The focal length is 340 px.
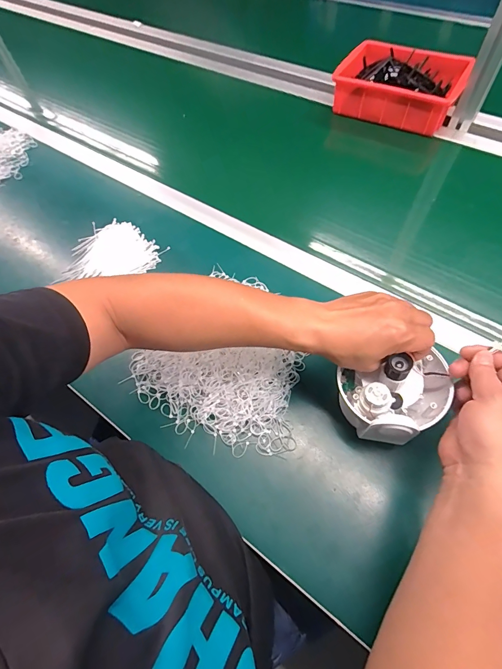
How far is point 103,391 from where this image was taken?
0.469 meters

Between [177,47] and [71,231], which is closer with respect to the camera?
[71,231]

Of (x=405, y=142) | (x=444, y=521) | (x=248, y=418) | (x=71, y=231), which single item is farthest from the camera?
(x=405, y=142)

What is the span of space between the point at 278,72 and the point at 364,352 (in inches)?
35.46

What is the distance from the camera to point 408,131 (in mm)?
705

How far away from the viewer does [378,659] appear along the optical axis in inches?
10.96

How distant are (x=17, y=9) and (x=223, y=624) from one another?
1925 mm

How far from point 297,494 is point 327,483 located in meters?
0.037

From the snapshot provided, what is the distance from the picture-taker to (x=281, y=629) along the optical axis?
17.83 inches

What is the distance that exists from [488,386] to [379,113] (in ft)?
2.123

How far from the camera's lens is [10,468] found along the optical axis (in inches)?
8.34

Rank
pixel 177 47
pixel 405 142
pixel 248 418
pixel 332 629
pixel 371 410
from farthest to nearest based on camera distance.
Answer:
pixel 177 47, pixel 405 142, pixel 332 629, pixel 248 418, pixel 371 410

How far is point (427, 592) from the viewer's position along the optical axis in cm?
27.3

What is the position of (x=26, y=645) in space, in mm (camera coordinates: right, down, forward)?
(-99, 137, 149)

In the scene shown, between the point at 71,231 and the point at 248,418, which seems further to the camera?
the point at 71,231

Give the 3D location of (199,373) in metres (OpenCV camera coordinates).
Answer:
(-0.069, 0.051, 0.447)

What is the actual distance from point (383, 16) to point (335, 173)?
1.766m

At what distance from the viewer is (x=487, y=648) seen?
0.239 metres

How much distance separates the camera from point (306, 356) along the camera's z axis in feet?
1.538

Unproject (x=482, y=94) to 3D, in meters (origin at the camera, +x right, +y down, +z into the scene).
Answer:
(0.443, -0.458, 0.645)

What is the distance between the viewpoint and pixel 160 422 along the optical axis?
0.442 metres

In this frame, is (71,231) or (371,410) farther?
(71,231)

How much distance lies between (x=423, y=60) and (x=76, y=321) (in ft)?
2.647
